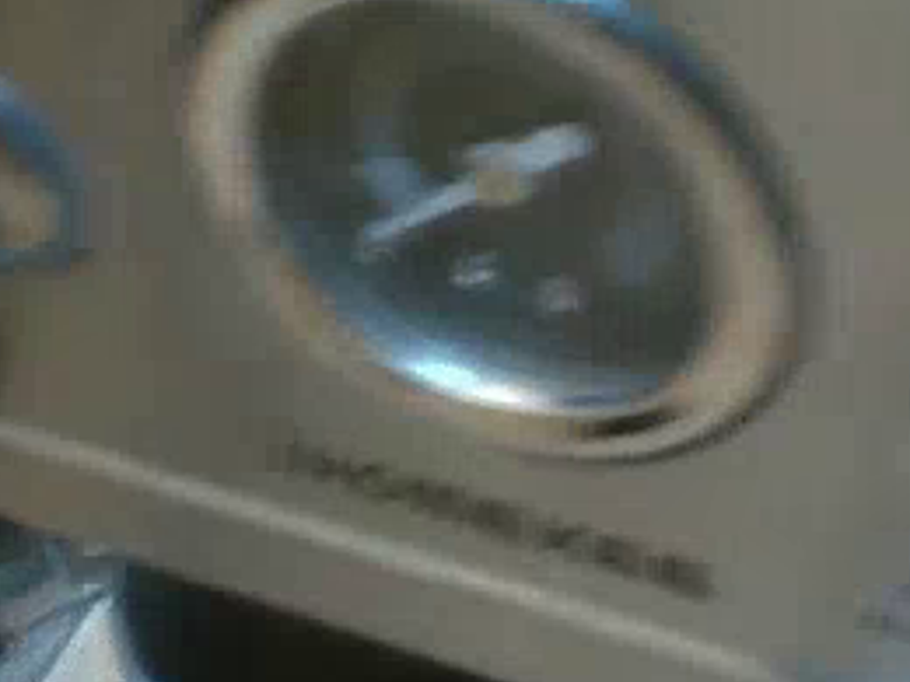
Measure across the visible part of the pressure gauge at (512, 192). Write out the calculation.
Real size ≈ 4.5 cm
Endpoints: (207, 23), (786, 344)
Size in pixels = √((786 − 207)² + (344 − 23)²) = 662 px
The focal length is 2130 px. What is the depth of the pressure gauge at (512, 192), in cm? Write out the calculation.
Depth = focal length × real size ÷ size in pixels = 2130 × 4.5 ÷ 662 = 14.5 cm
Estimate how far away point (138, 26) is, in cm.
14.9
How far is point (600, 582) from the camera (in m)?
0.175
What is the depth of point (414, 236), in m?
0.158
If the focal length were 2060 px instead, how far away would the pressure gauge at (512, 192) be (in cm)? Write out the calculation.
Depth = focal length × real size ÷ size in pixels = 2060 × 4.5 ÷ 662 = 14.0 cm
